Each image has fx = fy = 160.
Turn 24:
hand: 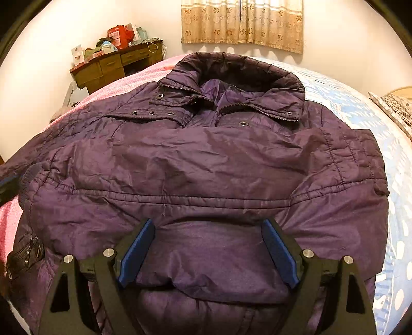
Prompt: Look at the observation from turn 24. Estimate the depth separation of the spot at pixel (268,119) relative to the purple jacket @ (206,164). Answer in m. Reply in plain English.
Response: 0.06 m.

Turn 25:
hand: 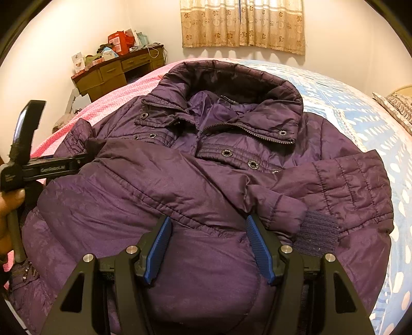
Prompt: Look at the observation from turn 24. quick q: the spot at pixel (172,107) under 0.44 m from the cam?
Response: Yep.

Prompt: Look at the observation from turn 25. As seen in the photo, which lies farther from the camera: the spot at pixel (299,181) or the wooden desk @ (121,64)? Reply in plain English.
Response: The wooden desk @ (121,64), by depth.

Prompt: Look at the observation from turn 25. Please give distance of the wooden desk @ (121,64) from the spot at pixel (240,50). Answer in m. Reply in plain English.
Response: That's roughly 1.33 m.

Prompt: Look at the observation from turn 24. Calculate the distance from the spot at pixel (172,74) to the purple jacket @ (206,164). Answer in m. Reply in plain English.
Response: I'd say 0.23 m.

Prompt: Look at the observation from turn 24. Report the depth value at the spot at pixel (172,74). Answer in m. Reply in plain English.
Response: About 0.24 m.

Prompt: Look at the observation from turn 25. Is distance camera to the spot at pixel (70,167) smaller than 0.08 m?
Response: Nope.

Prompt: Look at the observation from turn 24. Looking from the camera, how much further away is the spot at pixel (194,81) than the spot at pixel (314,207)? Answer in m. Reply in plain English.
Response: Something like 0.16 m.

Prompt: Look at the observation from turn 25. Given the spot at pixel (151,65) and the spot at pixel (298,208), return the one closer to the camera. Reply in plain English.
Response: Looks like the spot at pixel (298,208).

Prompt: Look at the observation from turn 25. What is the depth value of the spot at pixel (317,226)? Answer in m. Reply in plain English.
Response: I'd estimate 0.09 m.

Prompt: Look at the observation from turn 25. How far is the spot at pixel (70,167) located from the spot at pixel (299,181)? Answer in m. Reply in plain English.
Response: Straight line: 0.26 m.

